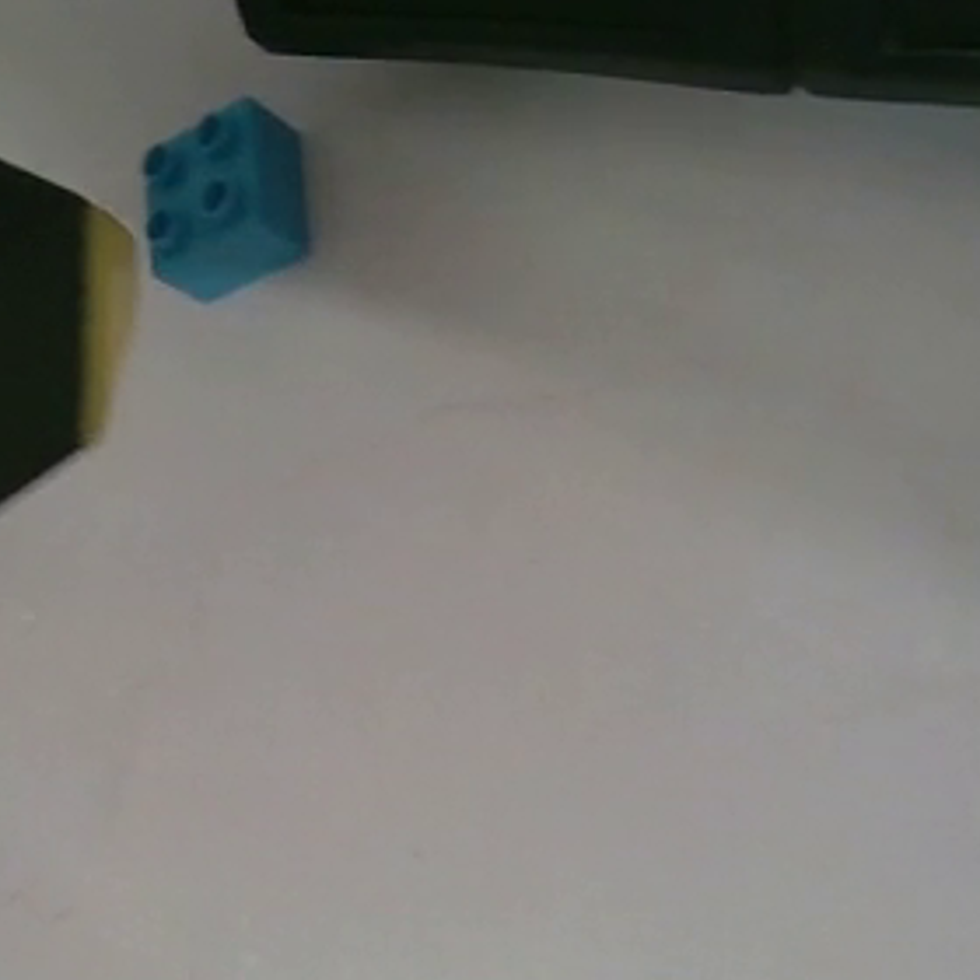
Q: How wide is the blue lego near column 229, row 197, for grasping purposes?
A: ~1.4 inches.
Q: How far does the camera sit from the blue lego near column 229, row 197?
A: ~11.7 inches.
